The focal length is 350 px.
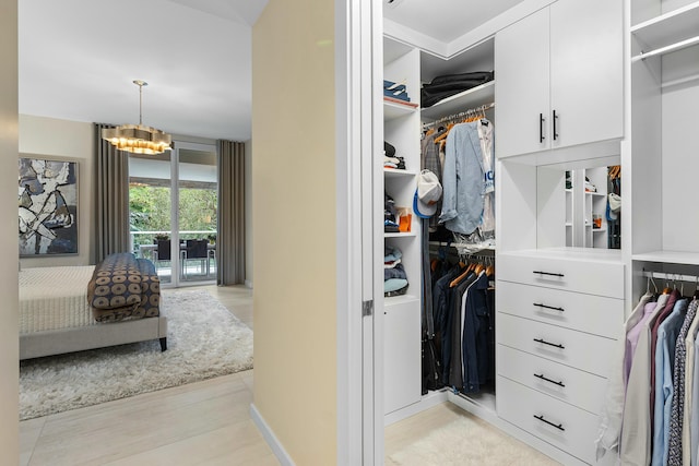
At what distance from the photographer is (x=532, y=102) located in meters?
1.92

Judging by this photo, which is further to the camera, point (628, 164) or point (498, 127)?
point (498, 127)

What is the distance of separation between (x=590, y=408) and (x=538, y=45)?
188cm

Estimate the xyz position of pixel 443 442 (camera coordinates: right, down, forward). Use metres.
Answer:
(0.53, 1.17, 1.93)

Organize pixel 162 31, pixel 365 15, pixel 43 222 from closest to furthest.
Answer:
pixel 365 15
pixel 162 31
pixel 43 222

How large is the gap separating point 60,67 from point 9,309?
3.42 meters

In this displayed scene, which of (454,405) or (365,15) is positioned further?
(454,405)

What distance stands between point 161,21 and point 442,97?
7.36 feet

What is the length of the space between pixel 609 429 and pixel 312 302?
1.37m

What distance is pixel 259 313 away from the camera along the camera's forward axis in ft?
6.93

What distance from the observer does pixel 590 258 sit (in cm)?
177

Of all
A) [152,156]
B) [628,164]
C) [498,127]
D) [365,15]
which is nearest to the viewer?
[365,15]

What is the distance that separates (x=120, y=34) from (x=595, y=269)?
3750 mm

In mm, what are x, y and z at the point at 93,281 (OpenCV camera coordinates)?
(-2181, 409, 2953)

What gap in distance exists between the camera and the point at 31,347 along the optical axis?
8.75 feet

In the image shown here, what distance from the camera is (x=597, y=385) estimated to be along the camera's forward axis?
1.63 m

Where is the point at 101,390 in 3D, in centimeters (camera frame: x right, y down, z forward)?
(-177, 112, 247)

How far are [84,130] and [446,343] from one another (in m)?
5.97

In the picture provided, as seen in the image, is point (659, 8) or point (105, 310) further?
point (105, 310)

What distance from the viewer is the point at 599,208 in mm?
1968

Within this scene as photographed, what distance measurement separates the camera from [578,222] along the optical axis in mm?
2131

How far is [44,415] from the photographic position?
7.14ft

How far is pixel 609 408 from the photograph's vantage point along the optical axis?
147 centimetres
